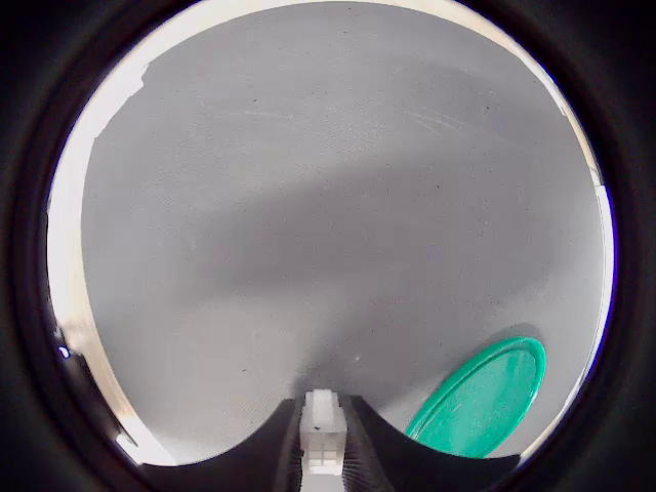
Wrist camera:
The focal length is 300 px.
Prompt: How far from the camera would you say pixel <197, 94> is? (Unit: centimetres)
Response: Around 7.9 cm.

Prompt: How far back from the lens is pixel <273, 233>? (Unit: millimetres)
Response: Around 82 mm.

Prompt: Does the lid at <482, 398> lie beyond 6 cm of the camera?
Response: Yes.

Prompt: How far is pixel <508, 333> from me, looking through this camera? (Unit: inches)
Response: Around 3.5 in.

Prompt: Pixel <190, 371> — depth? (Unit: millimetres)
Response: Around 80 mm.

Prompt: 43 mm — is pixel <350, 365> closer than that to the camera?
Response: No.

